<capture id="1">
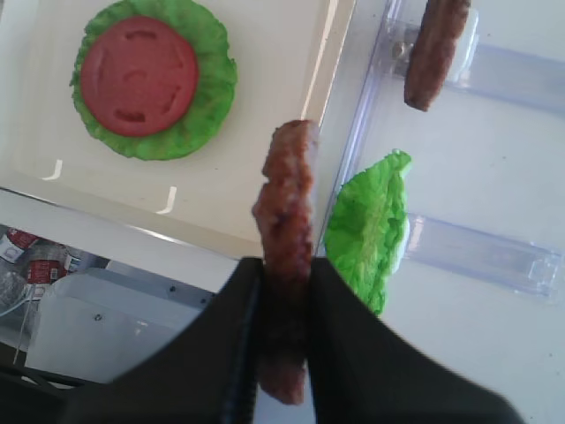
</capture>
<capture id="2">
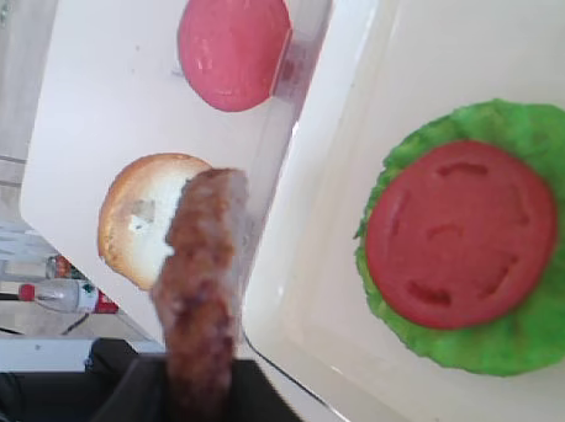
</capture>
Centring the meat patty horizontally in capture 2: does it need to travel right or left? right
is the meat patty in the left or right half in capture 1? right
